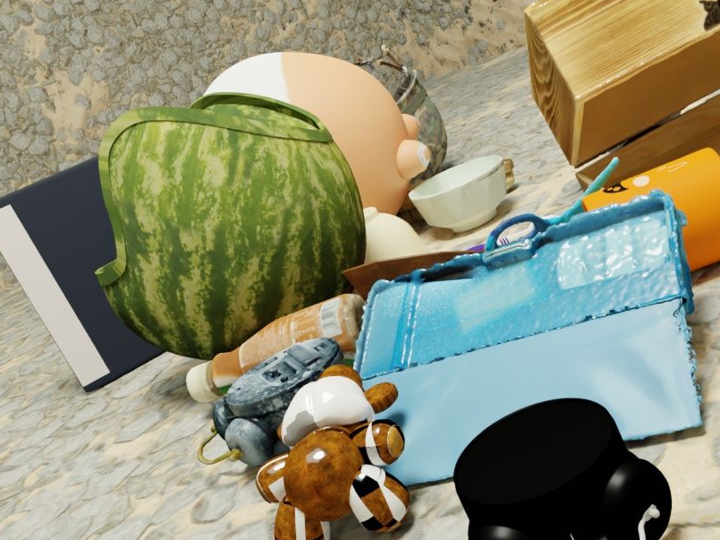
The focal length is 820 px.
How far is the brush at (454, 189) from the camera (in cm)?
106.3
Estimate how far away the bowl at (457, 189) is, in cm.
95.0
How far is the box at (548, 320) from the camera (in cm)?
50.5
